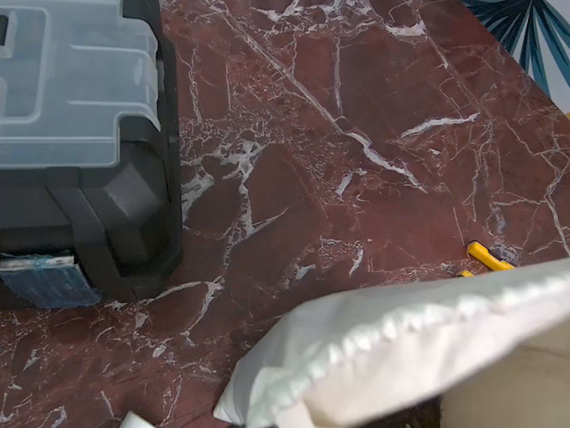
What's the depth to pixel column 561, row 94 (m)?
Answer:
It's 0.646 metres away.
Find out if pixel column 201, row 366 is farther than 0.8 metres from the camera
(yes/no)
Answer:
no
Distance from camera: which is greater, pixel column 9, row 330 or pixel column 307, row 167?
Answer:
Pixel column 307, row 167 is further.
So how far away from us is pixel column 93, row 343 in this picture (m)?
Answer:
Pixel column 93, row 343 sits about 0.329 metres away.
what is distance between pixel column 110, row 258 and pixel column 145, row 11
[m]
Answer:
Best guess: 0.157 metres.
What's the spatial distance between pixel column 307, row 167 and pixel column 93, row 343 (m)?
Answer:
Around 0.280 metres.
